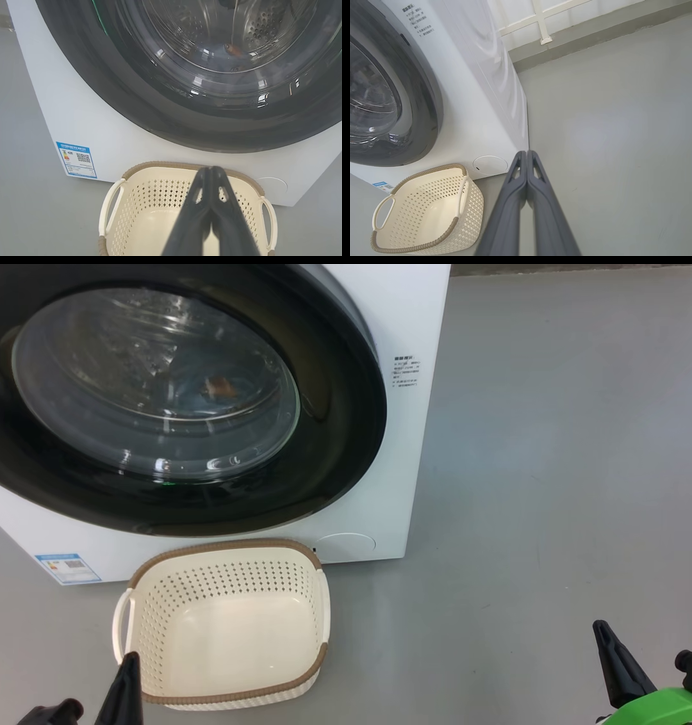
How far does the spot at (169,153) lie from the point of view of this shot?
461 millimetres
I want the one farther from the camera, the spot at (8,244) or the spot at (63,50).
The spot at (8,244)
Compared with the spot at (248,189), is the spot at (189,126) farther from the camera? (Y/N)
N
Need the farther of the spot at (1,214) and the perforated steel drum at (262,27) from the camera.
The spot at (1,214)
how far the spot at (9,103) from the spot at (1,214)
387 millimetres
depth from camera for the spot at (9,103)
763 millimetres
